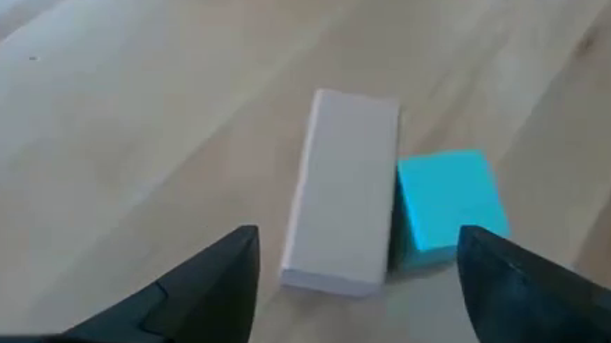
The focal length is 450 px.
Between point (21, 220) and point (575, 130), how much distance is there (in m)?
0.215

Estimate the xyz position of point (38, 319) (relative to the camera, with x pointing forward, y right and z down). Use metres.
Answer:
(0.143, -0.083, 0.046)

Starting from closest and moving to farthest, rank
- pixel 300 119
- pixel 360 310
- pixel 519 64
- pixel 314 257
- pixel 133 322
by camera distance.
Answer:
pixel 133 322 → pixel 314 257 → pixel 360 310 → pixel 300 119 → pixel 519 64

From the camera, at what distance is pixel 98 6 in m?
0.189

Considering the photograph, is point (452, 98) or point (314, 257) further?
point (452, 98)

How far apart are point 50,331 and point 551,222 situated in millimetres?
178

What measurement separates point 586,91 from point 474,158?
0.094 metres

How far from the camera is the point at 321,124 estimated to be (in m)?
0.143

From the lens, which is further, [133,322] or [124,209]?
[124,209]

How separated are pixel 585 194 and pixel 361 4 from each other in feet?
0.406

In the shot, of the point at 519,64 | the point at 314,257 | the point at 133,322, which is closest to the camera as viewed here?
the point at 133,322

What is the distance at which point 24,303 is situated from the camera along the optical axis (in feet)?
0.472

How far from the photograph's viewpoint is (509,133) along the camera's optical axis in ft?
0.604

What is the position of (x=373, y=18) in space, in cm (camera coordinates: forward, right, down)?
(20.0, 3.0, -6.8)

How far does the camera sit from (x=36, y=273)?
0.148 meters

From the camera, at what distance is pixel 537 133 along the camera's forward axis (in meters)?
0.185

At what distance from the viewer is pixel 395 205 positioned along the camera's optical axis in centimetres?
14.5

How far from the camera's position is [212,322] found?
0.073 meters

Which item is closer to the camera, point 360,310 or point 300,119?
point 360,310

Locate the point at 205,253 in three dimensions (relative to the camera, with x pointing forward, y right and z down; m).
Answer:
(0.089, -0.019, 0.016)

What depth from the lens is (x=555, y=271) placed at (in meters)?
0.080

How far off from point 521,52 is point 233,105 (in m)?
0.131

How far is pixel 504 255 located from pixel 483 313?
14 millimetres
